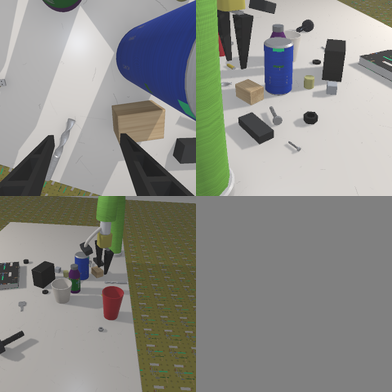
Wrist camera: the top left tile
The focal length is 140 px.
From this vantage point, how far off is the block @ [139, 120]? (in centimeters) 15.8 cm
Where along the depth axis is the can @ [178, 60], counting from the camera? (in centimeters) 6.0 cm
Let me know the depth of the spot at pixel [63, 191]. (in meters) 1.050 m
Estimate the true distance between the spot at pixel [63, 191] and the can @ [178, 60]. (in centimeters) 126.6 cm
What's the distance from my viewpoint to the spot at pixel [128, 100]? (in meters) 0.187 m
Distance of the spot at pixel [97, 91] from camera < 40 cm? yes
